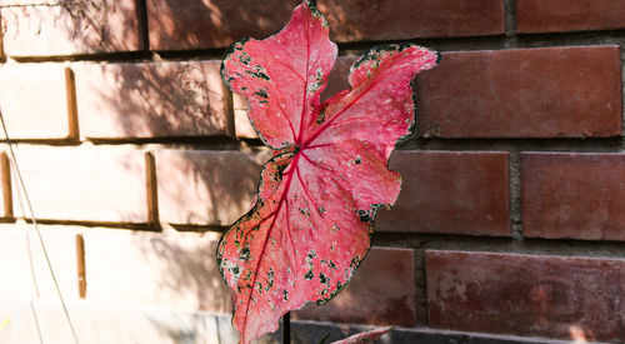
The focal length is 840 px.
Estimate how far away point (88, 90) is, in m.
1.104
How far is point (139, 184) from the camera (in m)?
1.093
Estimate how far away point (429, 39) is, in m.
0.974
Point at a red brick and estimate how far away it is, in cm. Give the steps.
Position in the image: (151, 100)
Edges: (78, 99), (226, 101)
Span in the image = sqrt((226 - 78)**2 + (101 - 99)**2) = 148 px
Physical span ~ 19.0 cm
Depth = focal length * physical span / span in the image = 840 * 19.0 / 148 = 107.8 cm
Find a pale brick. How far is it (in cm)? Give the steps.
Position in the image: (154, 270)
Edges: (85, 260), (224, 283)
Span in the image = sqrt((224 - 85)**2 + (283 - 260)**2) = 141 px
Physical span ~ 18.4 cm
Depth = focal length * physical span / span in the image = 840 * 18.4 / 141 = 109.6 cm
